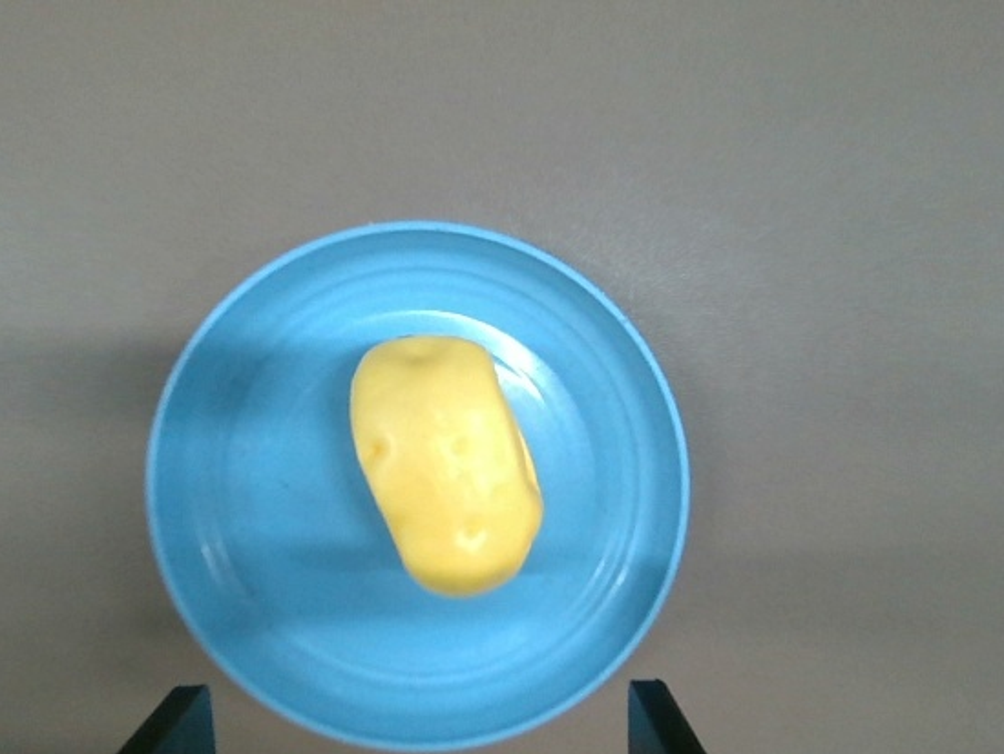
teleop here, will the plate fit between the pads at 25 cm open? Answer yes or no. Yes.
How far off is the plate from whoever took this picture, in centimeters? Depth: 27.3 cm.
